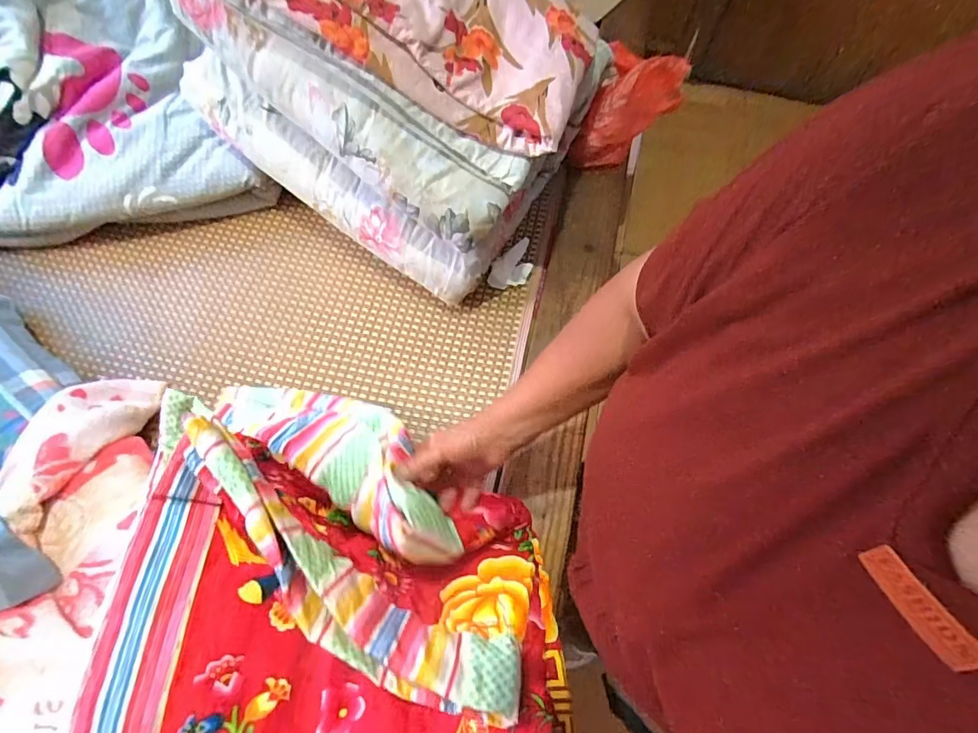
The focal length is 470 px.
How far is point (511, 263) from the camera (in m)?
0.75
